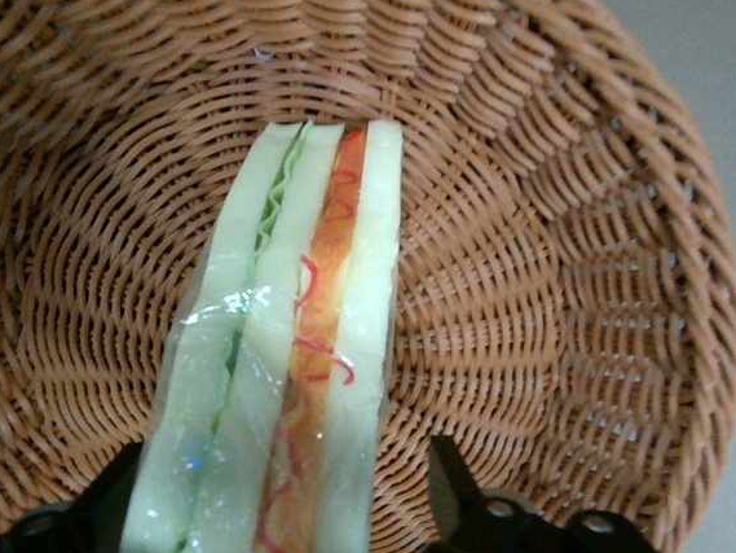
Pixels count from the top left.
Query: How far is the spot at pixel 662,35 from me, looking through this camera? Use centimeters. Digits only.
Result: 18.5
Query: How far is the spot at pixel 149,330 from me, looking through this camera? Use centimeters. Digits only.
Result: 19.2
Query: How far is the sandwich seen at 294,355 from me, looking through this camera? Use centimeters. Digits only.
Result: 11.5
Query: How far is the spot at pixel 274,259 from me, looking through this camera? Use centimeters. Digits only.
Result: 12.8
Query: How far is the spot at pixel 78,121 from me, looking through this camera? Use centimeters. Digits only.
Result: 17.4
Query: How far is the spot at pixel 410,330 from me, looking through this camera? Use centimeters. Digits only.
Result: 19.1
